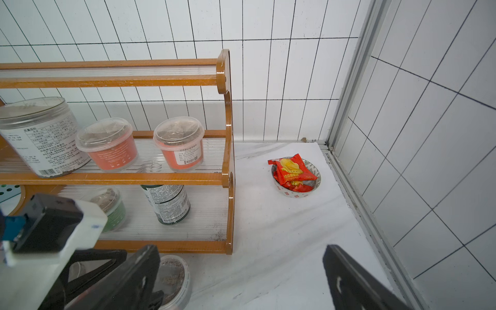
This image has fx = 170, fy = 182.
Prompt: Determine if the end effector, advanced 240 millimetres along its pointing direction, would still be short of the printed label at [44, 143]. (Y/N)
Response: N

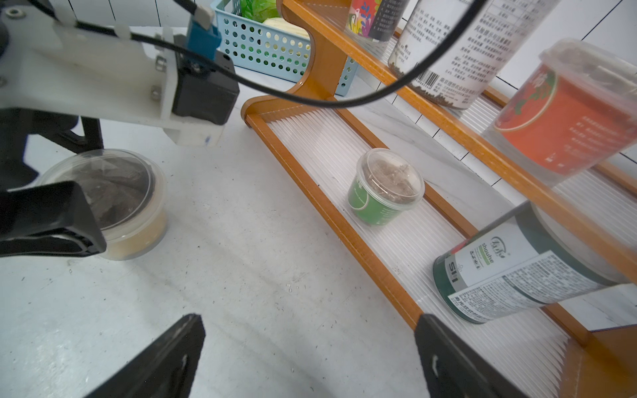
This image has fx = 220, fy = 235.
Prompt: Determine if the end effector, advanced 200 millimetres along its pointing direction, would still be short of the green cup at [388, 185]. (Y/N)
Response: N

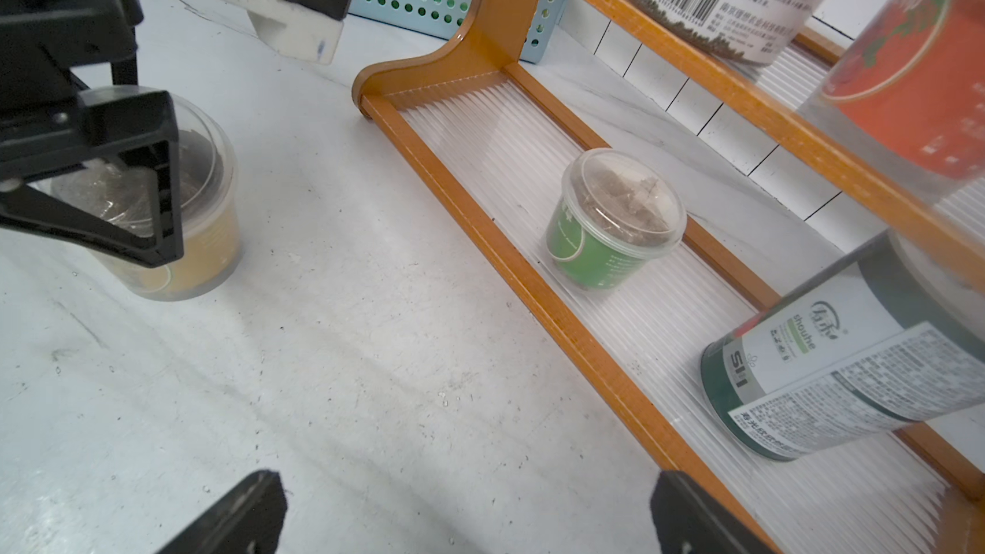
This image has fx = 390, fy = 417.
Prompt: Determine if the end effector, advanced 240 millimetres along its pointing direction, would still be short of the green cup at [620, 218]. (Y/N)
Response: N

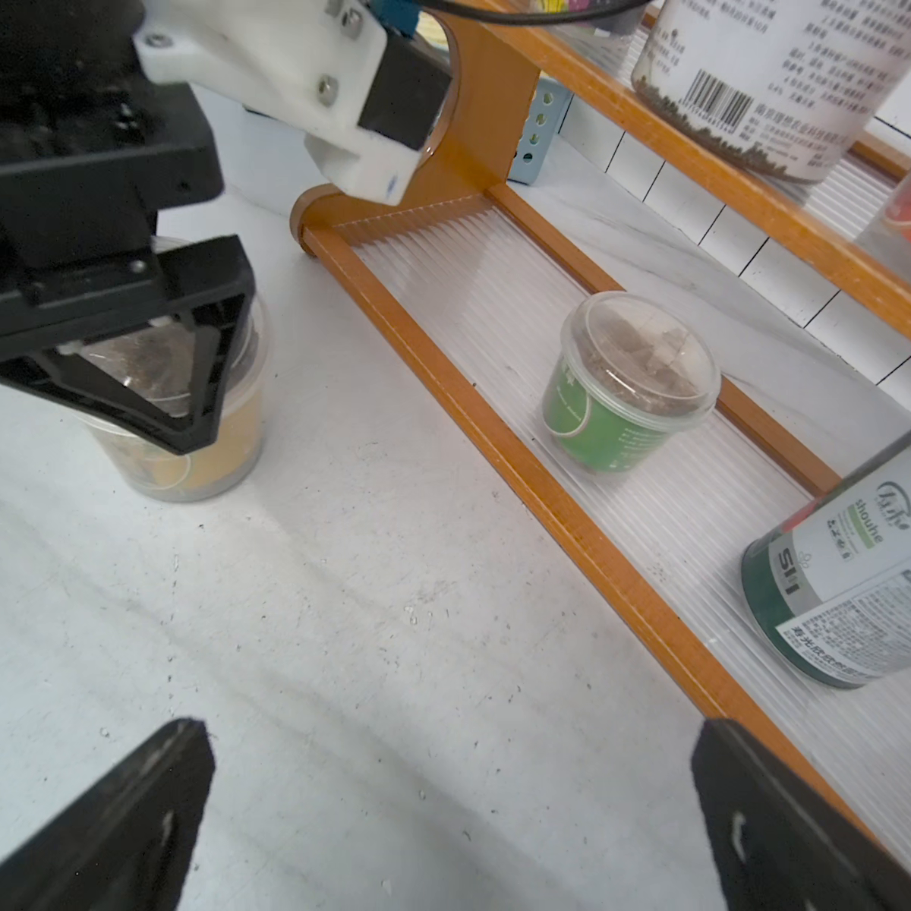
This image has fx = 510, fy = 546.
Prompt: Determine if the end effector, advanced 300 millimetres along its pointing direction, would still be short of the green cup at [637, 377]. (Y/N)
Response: N

